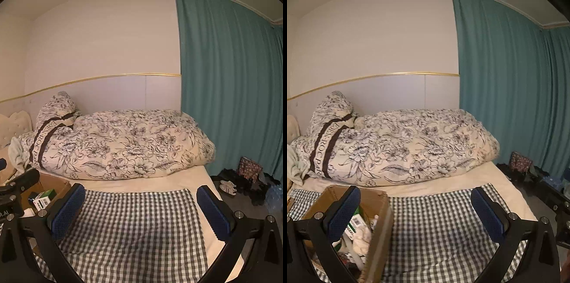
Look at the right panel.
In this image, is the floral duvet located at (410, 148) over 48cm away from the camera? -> yep
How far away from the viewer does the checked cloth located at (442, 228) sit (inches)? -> 15.2in
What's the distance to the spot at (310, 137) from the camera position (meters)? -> 0.590m
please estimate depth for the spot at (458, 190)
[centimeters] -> 57.3cm
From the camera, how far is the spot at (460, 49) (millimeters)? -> 1086mm
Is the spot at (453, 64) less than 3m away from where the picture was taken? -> yep
